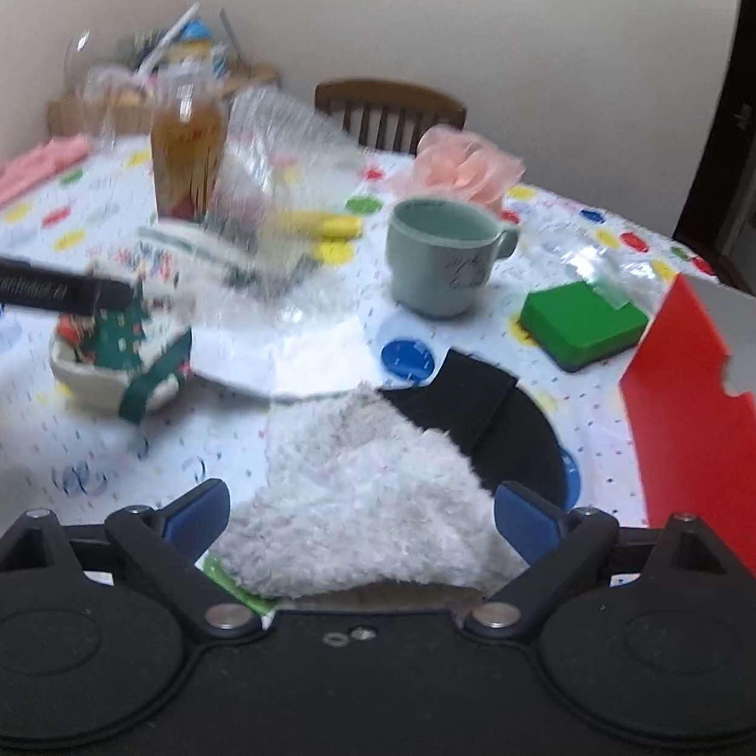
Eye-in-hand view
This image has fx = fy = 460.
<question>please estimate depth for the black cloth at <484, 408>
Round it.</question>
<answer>Roughly 25 cm.</answer>
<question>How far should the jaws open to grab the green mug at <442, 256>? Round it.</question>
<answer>Roughly 8 cm.</answer>
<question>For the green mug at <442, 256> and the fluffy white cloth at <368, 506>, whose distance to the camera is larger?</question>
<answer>The green mug.</answer>
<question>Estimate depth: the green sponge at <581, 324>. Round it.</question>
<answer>Roughly 32 cm.</answer>
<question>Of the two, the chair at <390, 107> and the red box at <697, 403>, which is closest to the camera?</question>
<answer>The red box.</answer>
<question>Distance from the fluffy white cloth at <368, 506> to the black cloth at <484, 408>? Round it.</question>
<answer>Roughly 10 cm.</answer>
